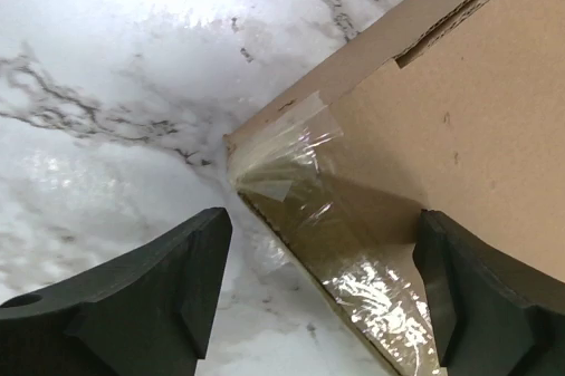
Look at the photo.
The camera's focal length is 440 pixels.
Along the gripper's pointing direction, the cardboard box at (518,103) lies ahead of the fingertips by 0.03m.
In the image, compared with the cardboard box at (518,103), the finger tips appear lower.
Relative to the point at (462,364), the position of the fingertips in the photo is higher.
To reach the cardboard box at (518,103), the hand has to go right.
